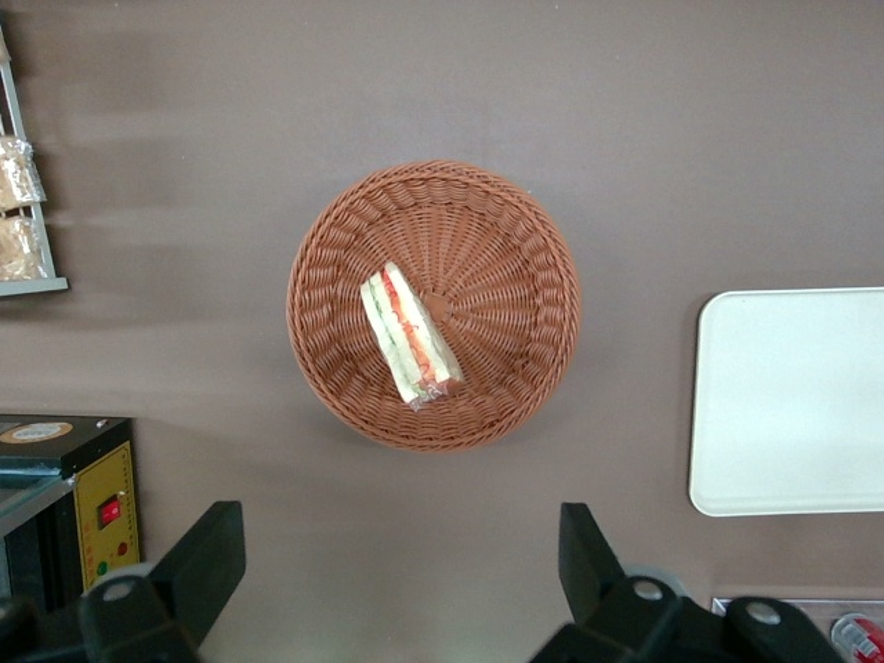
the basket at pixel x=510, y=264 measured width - 11.5 inches
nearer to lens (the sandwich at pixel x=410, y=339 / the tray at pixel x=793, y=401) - the sandwich
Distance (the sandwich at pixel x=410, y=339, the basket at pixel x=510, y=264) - 5.7 inches
